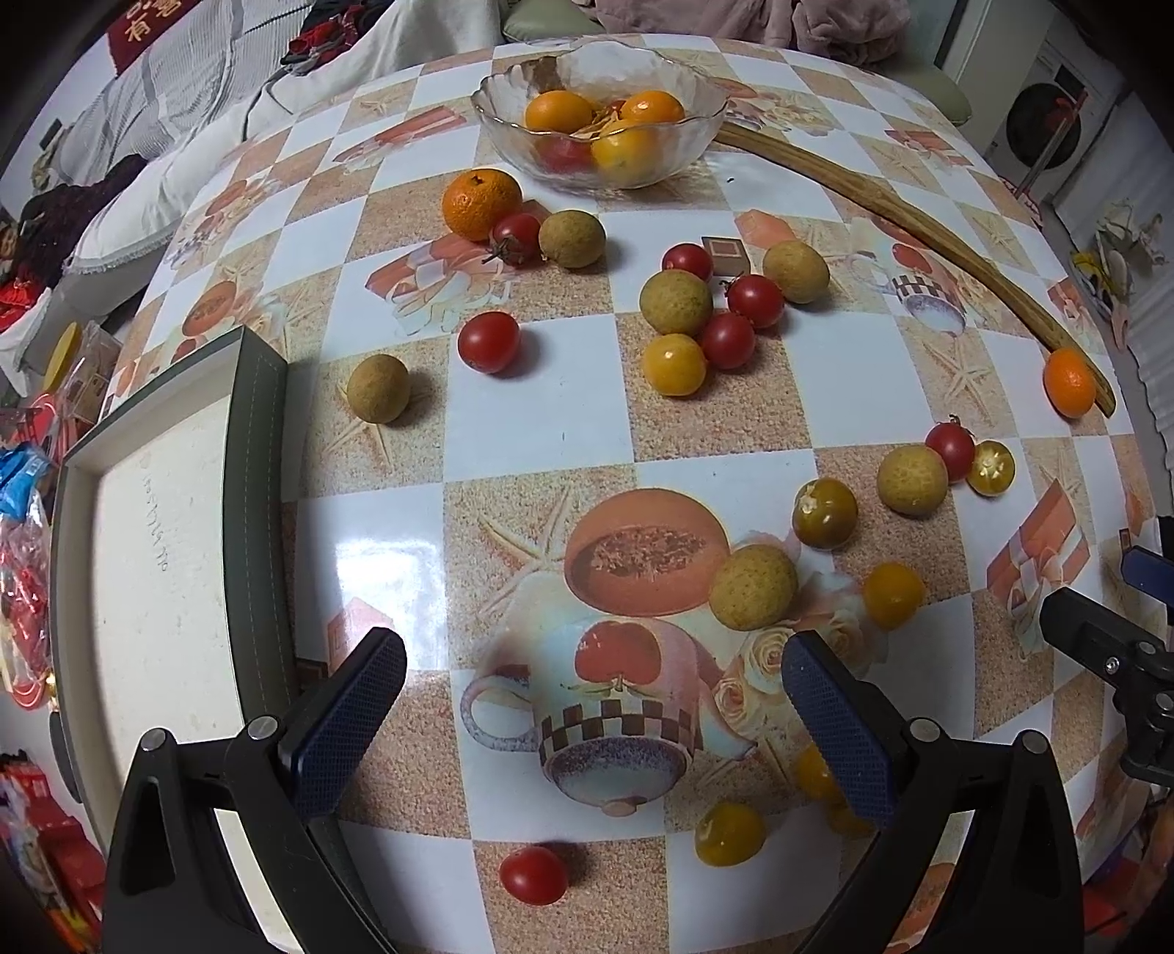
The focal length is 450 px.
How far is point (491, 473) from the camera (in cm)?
15.2
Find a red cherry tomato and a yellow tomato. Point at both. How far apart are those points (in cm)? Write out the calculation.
Red cherry tomato: pixel (486, 343), depth ≈ 14.6 cm
Yellow tomato: pixel (674, 362), depth ≈ 14.1 cm
Gap across the image ≈ 6.4 cm
Depth gap = 14.6 - 14.1 = 0.5 cm
Total distance = sqrt(gap across the image^2 + depth gap^2) = sqrt(6.4^2 + 0.5^2) = 6.4 cm
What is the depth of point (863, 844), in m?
0.109
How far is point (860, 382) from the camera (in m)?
0.155
